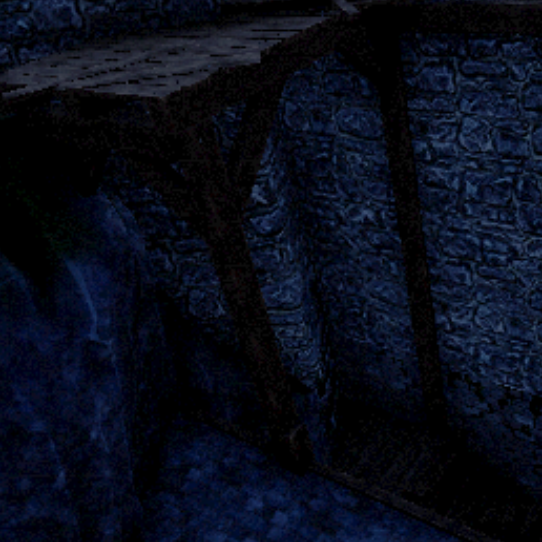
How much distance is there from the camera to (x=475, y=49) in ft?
25.1

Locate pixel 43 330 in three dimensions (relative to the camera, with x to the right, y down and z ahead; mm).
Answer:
(-2321, 620, 7591)

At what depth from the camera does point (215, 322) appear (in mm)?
11157

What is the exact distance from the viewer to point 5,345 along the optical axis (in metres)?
7.50

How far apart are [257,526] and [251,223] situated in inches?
162

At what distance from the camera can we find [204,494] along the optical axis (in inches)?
350

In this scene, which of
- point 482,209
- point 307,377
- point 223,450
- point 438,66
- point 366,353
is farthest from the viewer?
point 366,353

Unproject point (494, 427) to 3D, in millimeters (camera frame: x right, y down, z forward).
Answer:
(3853, 2673, 11076)

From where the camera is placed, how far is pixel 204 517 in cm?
858

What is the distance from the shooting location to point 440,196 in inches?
362

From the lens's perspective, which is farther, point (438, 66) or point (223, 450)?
point (223, 450)

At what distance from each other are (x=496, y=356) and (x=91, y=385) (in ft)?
19.5

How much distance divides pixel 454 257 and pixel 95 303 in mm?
4984

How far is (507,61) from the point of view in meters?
7.47

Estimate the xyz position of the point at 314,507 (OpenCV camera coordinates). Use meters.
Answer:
(0.57, 2.86, 8.25)

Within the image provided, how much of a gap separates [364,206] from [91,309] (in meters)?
4.48

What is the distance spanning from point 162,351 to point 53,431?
8.37 feet

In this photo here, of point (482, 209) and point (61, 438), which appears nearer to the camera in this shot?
point (61, 438)

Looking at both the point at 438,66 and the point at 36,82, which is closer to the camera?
the point at 36,82

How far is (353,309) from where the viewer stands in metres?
11.8

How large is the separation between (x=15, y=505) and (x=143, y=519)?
165cm

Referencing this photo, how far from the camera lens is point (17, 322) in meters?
7.52

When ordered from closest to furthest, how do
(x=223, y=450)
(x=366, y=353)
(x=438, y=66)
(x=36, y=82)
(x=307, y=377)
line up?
(x=36, y=82), (x=438, y=66), (x=223, y=450), (x=307, y=377), (x=366, y=353)
